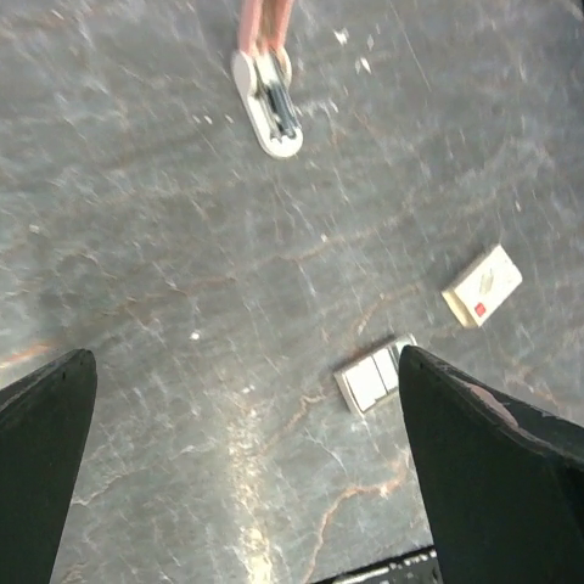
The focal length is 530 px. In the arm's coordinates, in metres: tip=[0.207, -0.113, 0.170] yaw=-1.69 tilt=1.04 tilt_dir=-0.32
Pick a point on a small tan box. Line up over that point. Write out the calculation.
Small tan box: pixel (484, 285)
Going straight down, the gripper lands at: (158, 359)
Gap right in the image ≈ 0.221 m
Gap up in the image ≈ 0.048 m
Image right, in the arm's axes = (cos(yaw), sin(yaw)) = (cos(-1.69), sin(-1.69)) = (-0.119, -0.993)
Image up, in the arm's axes = (-sin(yaw), cos(yaw)) = (0.993, -0.119)
Move = gap right * image right + gap up * image up = 0.221 * (-0.119, -0.993) + 0.048 * (0.993, -0.119) = (0.021, -0.225) m
New position = tip + move = (0.207, -0.113) + (0.021, -0.225) = (0.228, -0.338) m
Distance to move = sqrt(0.021^2 + (-0.225)^2) = 0.226 m
Lined up already (within 0.02 m)? 0.226 >= 0.02, so no
